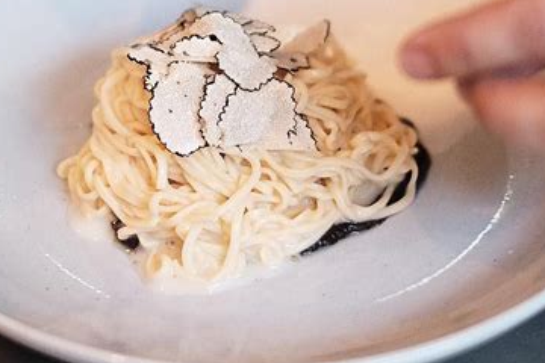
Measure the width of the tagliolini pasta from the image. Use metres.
0.115 meters or so.
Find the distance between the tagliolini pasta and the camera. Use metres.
About 0.659 meters from the camera.
